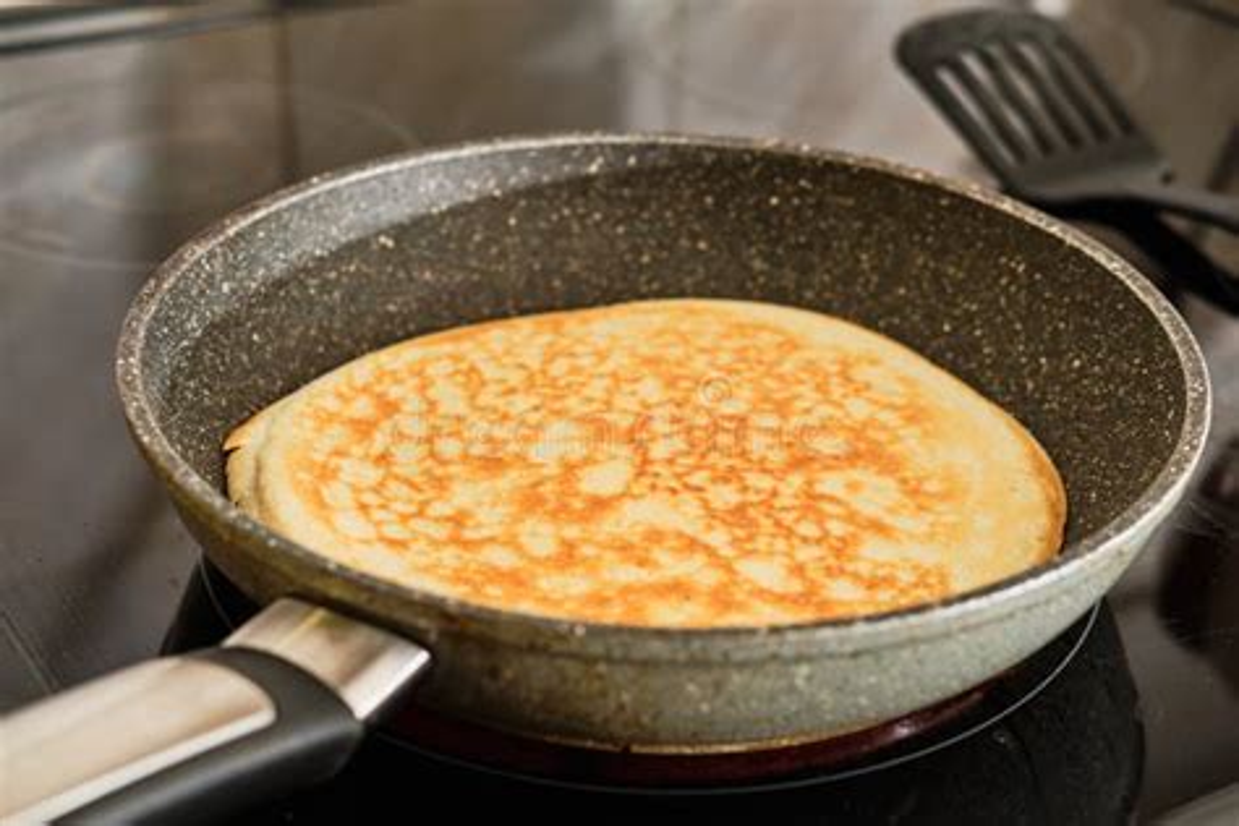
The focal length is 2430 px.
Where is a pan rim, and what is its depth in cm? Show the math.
Position in the image: (641, 633)
Endpoints: (124, 390), (1190, 469)
Size in the image = √((1190 − 124)² + (469 − 390)²) = 1069 px
Real size ≈ 22.1 cm
Distance = focal length × real size / size in the image = 2430 × 22.1 / 1069 = 50.2 cm
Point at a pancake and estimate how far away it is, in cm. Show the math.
Position in the image: (657, 466)
Endpoints: (226, 443), (1057, 482)
Size in the image = √((1057 − 226)² + (482 − 443)²) = 832 px
Real size ≈ 20.9 cm
Distance = focal length × real size / size in the image = 2430 × 20.9 / 832 = 61.0 cm
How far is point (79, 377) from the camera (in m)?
0.68
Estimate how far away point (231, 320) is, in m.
0.63
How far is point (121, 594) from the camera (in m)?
0.59
